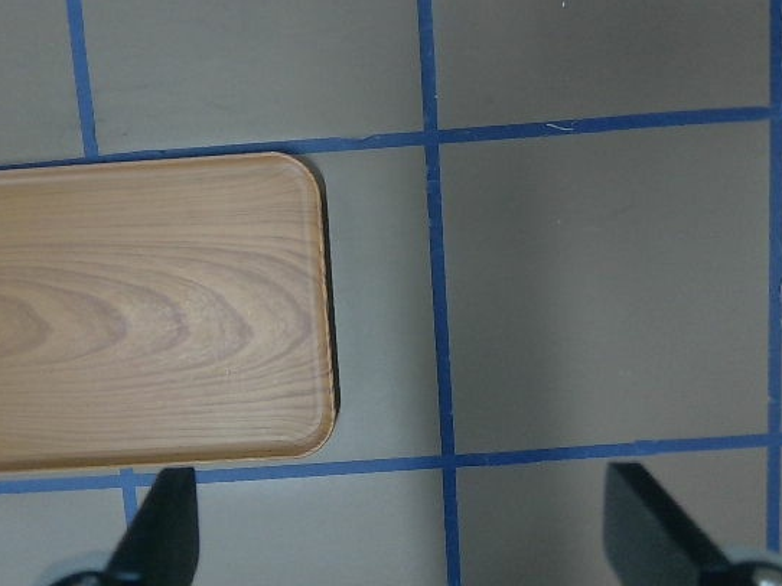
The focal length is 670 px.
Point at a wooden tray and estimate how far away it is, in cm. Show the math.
Position in the image: (114, 312)
Opposite edges: (104, 165), (122, 463)
Apparent size = √((122 - 104)² + (463 - 165)²) = 299 px
True size ≈ 22.4 cm
Distance = focal length × true size / apparent size = 670 × 22.4 / 299 = 50.2 cm
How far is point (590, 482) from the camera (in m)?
0.50
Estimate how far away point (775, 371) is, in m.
0.49
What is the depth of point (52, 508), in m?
0.51
